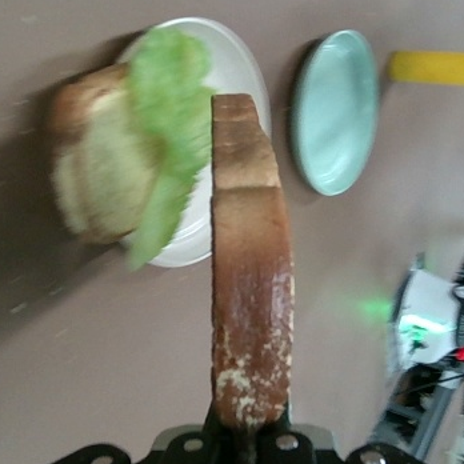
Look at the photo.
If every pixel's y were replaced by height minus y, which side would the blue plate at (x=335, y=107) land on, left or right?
right
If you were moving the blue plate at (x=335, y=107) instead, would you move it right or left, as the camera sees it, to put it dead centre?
left
